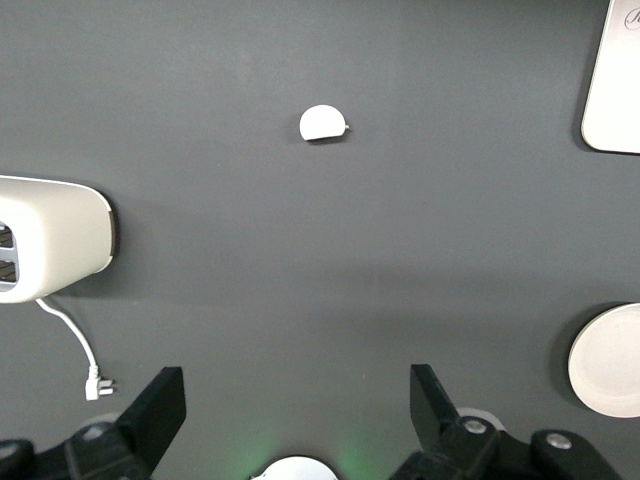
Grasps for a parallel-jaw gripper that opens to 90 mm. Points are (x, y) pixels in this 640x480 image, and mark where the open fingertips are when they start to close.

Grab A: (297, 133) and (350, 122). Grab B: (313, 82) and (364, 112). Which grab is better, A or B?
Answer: A

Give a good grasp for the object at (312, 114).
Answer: [[320, 100], [324, 143]]

